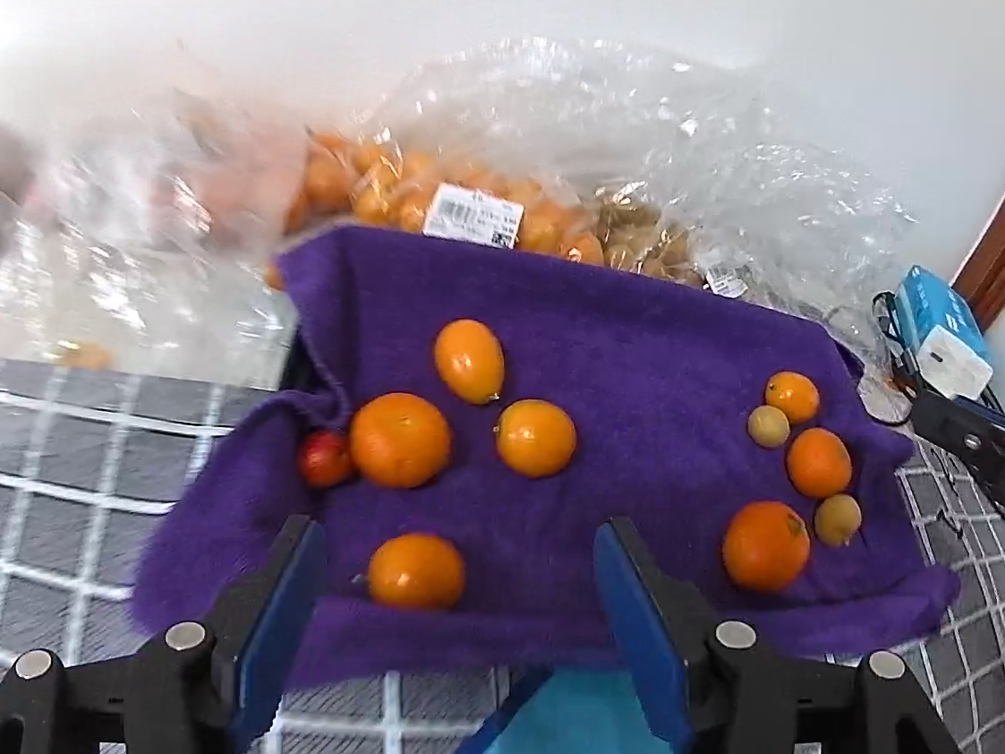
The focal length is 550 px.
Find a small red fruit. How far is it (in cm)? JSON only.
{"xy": [322, 461], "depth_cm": 20.7}
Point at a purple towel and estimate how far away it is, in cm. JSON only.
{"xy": [660, 372], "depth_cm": 30.3}
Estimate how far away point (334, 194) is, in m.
0.34
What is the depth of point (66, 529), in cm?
18.2
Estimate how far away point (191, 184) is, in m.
0.26
